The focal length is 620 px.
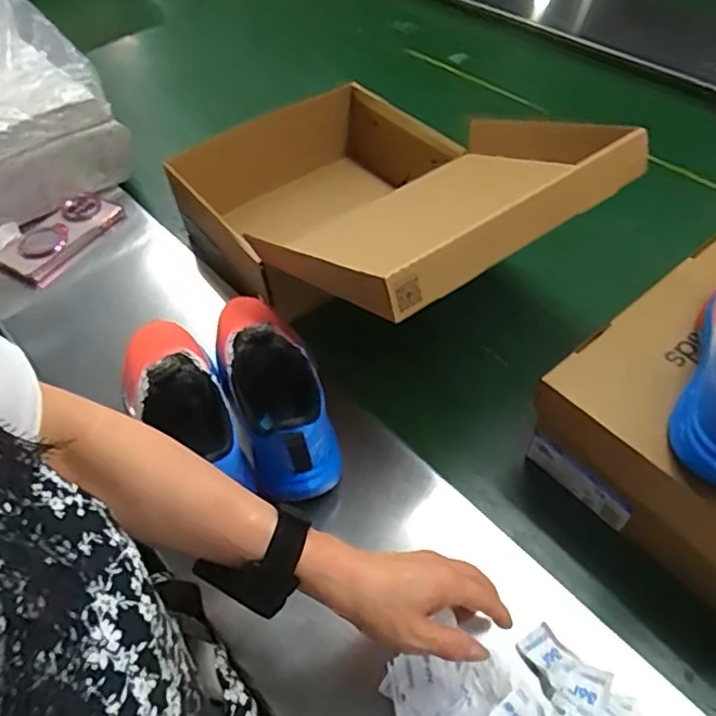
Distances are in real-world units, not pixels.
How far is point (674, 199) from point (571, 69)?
0.387 metres

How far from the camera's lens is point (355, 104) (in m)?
0.883

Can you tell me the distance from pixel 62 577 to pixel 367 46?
4.152 ft

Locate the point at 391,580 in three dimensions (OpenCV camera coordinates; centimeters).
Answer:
(2.2, 14.6, 40.8)

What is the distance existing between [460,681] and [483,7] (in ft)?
3.961

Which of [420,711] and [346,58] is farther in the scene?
[346,58]

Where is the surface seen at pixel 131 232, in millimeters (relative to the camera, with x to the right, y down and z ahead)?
(-313, -174, 864)

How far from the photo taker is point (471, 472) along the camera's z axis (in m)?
0.616

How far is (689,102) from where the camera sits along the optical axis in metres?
1.033

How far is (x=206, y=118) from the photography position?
1459 mm

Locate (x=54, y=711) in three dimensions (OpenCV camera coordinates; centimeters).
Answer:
(-9.9, 11.5, 20.4)

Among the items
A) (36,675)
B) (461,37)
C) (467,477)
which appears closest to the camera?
(36,675)

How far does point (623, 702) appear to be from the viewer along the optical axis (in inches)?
17.66

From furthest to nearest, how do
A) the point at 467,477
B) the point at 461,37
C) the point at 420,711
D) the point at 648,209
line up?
the point at 461,37 > the point at 648,209 > the point at 467,477 > the point at 420,711

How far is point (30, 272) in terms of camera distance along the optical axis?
0.785m

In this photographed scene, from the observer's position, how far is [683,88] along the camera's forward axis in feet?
3.392

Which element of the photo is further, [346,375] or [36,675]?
[346,375]

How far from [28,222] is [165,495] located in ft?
2.009

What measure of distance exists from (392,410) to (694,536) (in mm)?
307

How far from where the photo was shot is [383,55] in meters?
1.228

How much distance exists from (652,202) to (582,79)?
1.198 feet

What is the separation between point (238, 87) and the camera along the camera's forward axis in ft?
4.783

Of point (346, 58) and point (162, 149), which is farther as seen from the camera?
point (162, 149)
